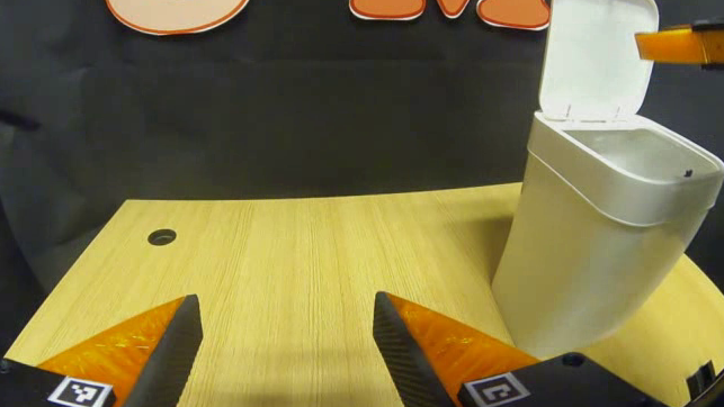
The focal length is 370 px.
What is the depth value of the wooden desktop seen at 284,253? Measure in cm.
57.8
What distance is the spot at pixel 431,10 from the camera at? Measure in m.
0.474
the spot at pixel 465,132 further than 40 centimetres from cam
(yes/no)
Yes
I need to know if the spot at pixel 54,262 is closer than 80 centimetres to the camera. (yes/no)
Yes
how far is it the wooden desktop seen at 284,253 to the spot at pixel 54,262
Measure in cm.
46.5
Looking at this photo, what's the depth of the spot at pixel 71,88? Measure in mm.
410
